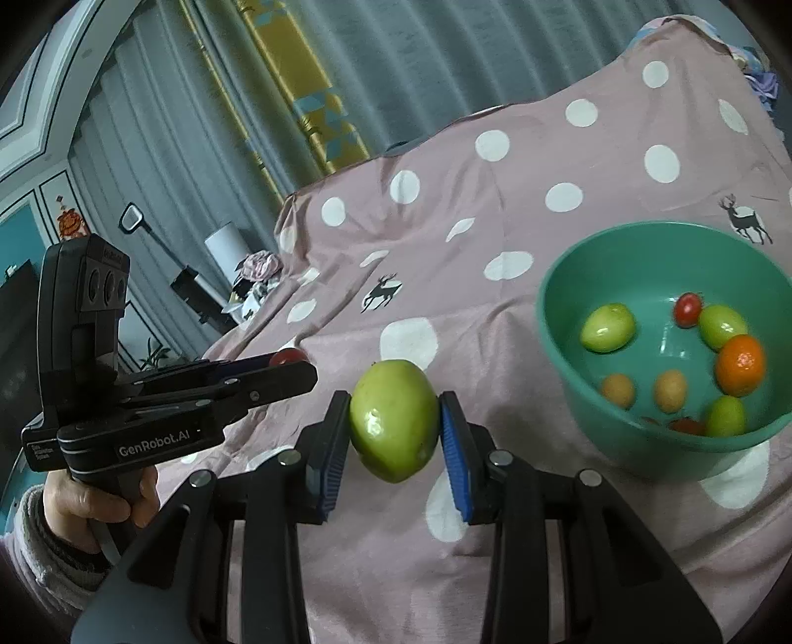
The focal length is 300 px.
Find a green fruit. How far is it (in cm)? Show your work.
Position in the image: (394, 410)
Opposite edges: (350, 421), (438, 421)
Size in pixels = 438 - 350 = 88 px
True size ~ 3.2 cm
Distance = focal length * true size / size in pixels = 300 * 3.2 / 88 = 10.9 cm
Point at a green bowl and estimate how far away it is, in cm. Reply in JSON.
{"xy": [644, 264], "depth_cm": 19.4}
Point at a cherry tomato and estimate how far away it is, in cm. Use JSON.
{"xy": [290, 354], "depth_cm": 17.3}
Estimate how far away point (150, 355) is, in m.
1.822
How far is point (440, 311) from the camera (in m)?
0.366
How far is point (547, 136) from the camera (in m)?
0.440
